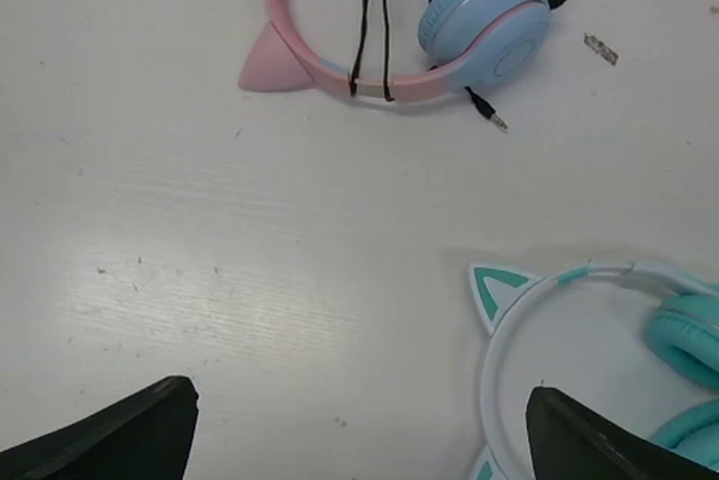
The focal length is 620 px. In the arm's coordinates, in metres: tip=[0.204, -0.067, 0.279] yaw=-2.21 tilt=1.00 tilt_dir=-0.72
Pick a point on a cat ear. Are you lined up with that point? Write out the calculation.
Cat ear: pixel (274, 69)
Spot straight below the gripper: (323, 393)
Gap right in the picture ≈ -0.039 m
Gap up in the picture ≈ 0.218 m
Picture right, in the arm's axes = (cos(yaw), sin(yaw)) = (cos(-2.21), sin(-2.21)) = (-0.597, -0.803)
Picture up, in the arm's axes = (-sin(yaw), cos(yaw)) = (0.803, -0.597)
Move = gap right × picture right + gap up × picture up = -0.039 × (-0.597, -0.803) + 0.218 × (0.803, -0.597) = (0.198, -0.099) m
New position = tip + move = (0.204, -0.067) + (0.198, -0.099) = (0.402, -0.166) m
Distance to move = √(0.198² + (-0.099)²) = 0.221 m
Lined up (within 0.02 m)? 0.221 ≥ 0.02, so no
